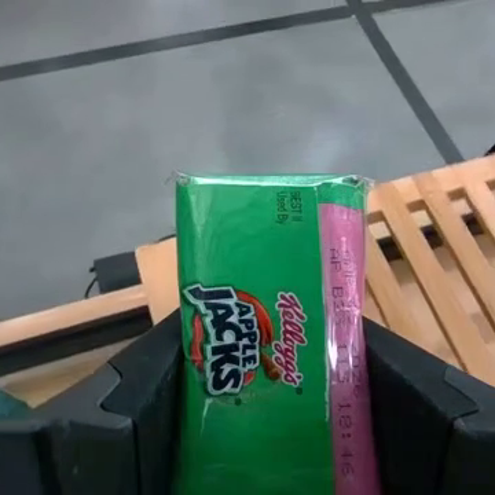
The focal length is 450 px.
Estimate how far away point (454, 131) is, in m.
1.606
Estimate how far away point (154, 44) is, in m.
1.701
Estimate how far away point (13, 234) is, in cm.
133.0
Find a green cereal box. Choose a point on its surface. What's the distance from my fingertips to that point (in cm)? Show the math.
Where the fingertips would meet: pixel (269, 329), depth ≈ 11.0 cm
Green cereal box: pixel (275, 424), depth ≈ 7.1 cm
Ahead = object depth - fingertip depth = 7.1 - 11.0 = -3.9 cm
Right of the fingertips ≈ -0.3 cm
Down from the fingertips ≈ 0.9 cm
Straight-line distance = sqrt(ahead^2 + right^2 + down^2) = sqrt((-3.9)^2 + (-0.3)^2 + 0.9^2) = 4.0 cm
